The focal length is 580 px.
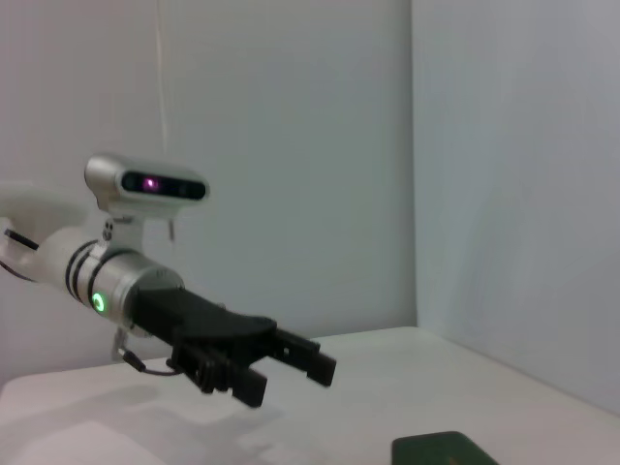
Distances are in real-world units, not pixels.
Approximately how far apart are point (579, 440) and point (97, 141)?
24.46 inches

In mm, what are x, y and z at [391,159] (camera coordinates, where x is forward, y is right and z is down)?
(920, 118, -117)

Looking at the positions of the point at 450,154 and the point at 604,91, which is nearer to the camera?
the point at 604,91

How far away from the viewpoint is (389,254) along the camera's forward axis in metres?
0.943

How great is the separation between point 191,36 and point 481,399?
1.856ft

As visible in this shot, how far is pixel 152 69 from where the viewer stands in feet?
2.429

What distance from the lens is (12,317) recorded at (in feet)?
2.307

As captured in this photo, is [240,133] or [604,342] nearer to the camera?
[604,342]

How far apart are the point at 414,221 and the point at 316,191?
0.179m

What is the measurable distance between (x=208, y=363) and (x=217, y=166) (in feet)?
1.443

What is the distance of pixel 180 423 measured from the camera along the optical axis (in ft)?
1.917

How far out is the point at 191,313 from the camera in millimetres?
439

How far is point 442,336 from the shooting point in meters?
0.888

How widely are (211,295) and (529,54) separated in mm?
505

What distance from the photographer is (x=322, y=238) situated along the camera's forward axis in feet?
2.886

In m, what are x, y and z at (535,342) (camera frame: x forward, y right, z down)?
(0.712, 0.263, 0.131)

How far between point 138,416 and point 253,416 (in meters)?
0.117

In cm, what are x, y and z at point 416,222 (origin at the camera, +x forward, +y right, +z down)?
(92.4, 15.7, -1.8)

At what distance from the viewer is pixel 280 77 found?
0.815 meters

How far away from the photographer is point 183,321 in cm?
42.5

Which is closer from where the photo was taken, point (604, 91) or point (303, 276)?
point (604, 91)
